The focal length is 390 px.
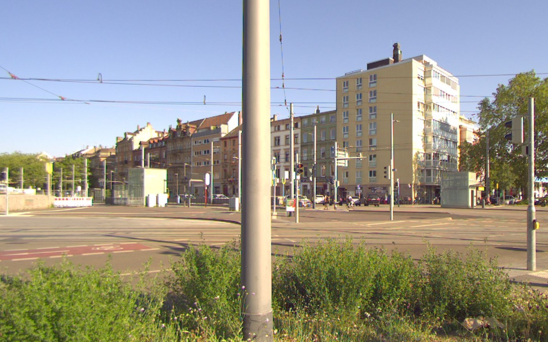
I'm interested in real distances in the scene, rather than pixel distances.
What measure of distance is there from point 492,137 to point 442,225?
162ft

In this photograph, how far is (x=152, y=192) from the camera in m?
44.6

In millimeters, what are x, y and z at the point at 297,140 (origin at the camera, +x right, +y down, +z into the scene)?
(4928, -5962, 79924)

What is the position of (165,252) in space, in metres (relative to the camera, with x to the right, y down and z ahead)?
(-2.67, 1.97, 9.88)

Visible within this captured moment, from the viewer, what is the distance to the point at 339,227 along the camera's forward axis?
649 inches

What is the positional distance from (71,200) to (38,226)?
106 feet

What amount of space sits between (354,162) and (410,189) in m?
12.1

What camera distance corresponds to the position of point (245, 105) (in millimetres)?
3572

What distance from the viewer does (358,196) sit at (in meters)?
66.9

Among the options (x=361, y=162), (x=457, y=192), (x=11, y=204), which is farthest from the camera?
(x=361, y=162)

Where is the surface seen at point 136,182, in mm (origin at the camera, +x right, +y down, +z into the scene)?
(-15326, 1261, 45293)

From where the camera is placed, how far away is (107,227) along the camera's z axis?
1701 centimetres

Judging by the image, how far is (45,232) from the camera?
14.9 metres

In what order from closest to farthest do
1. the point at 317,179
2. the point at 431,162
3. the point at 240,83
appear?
1. the point at 240,83
2. the point at 431,162
3. the point at 317,179

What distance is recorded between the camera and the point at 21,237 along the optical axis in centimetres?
1344

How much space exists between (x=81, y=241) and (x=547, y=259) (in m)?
12.5

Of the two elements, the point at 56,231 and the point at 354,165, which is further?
the point at 354,165

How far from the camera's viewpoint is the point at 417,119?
6361 cm

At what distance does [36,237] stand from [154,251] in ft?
19.9

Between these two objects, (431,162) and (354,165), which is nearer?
(431,162)

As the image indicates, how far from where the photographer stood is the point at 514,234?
13129mm

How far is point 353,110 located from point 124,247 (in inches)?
2487

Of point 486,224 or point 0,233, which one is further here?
point 486,224
